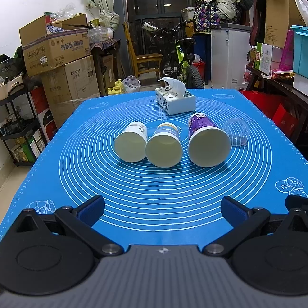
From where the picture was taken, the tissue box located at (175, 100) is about 49 cm away.
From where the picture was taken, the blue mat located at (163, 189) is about 30 cm away.
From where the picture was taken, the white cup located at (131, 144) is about 34 cm away.
